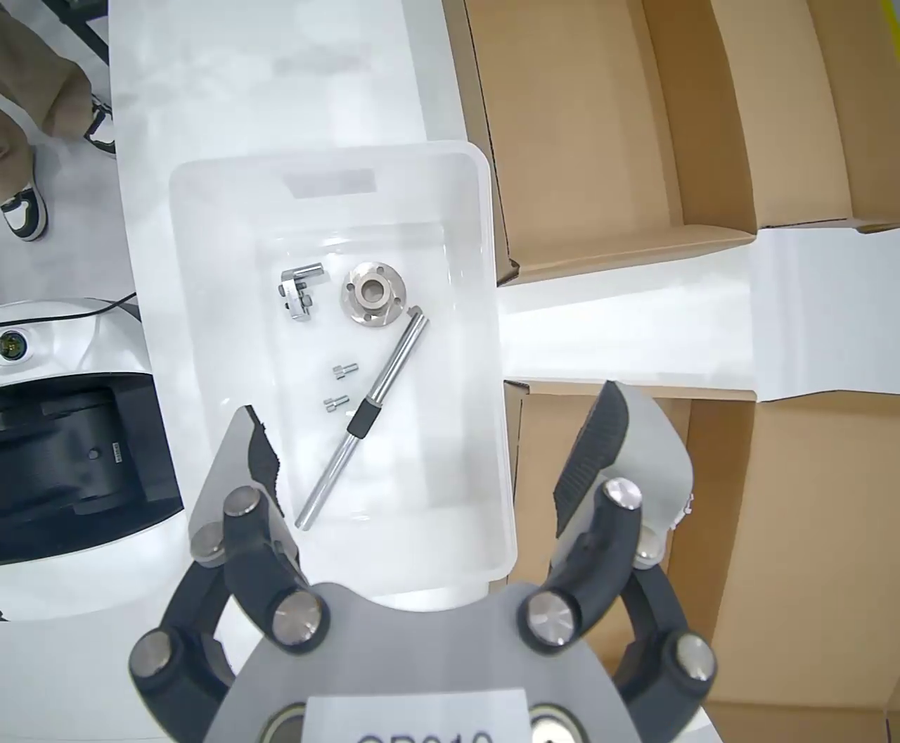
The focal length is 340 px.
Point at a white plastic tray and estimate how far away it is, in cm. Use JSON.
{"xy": [420, 509], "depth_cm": 32.8}
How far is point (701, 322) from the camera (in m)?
0.336
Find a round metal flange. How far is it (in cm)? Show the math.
Pixel: (373, 295)
Edges: (341, 294), (406, 294)
Apparent span = 406 − 341 = 65 px
Actual span ≈ 5.8 cm
Distance from the camera = focal length × actual span / apparent span = 340 × 5.8 / 65 = 30.3 cm
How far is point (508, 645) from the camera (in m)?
0.053
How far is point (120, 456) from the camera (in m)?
0.613
